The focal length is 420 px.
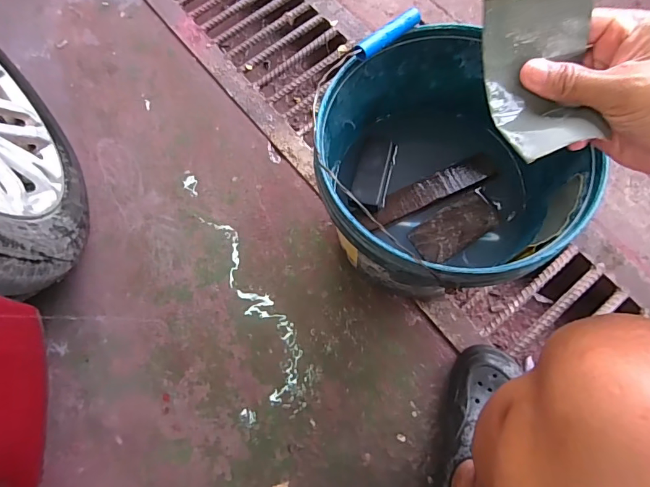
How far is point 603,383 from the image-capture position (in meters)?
0.269

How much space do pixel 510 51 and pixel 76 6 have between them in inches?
42.41

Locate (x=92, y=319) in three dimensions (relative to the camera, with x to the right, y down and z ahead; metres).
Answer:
(-0.428, 0.136, 0.786)

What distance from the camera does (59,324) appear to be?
78.8 centimetres

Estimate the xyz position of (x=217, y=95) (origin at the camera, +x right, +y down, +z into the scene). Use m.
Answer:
(-0.229, -0.314, 0.858)

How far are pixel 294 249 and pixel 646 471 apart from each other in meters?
0.584

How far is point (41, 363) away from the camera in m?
0.530

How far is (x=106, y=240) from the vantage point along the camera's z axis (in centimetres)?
81.3

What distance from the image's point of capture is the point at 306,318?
75.8 cm

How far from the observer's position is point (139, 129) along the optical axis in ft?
2.822

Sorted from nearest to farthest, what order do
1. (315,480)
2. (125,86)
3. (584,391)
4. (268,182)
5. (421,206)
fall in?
(584,391), (421,206), (315,480), (268,182), (125,86)

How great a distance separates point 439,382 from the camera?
71.5 cm

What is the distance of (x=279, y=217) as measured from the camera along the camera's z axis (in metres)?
0.792

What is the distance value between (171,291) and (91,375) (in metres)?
0.200

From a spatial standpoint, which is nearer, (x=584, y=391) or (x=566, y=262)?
(x=584, y=391)

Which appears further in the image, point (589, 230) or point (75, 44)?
point (75, 44)

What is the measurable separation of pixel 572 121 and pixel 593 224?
0.593m

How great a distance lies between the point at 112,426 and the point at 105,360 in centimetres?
11.0

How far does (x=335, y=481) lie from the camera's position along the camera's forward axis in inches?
27.77

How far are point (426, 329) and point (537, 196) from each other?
0.281 m

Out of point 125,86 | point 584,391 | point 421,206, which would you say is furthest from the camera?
point 125,86

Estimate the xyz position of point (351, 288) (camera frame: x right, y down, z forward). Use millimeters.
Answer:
(45, 75, 752)
